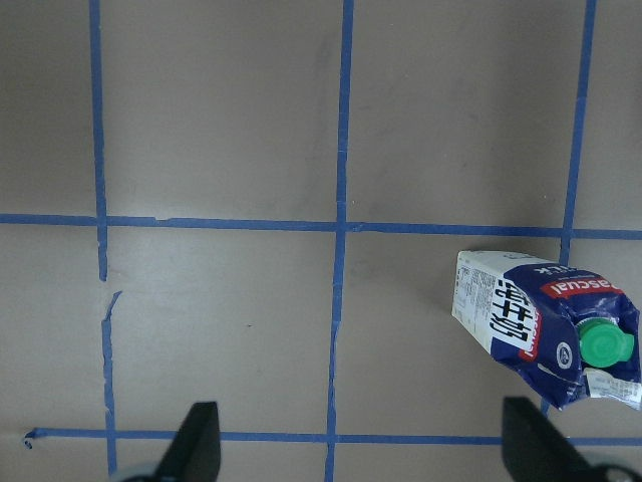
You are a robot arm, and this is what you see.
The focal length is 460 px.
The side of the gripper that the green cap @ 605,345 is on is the right.
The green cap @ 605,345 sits 306 mm from the camera.
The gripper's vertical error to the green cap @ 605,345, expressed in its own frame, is 25 mm down.
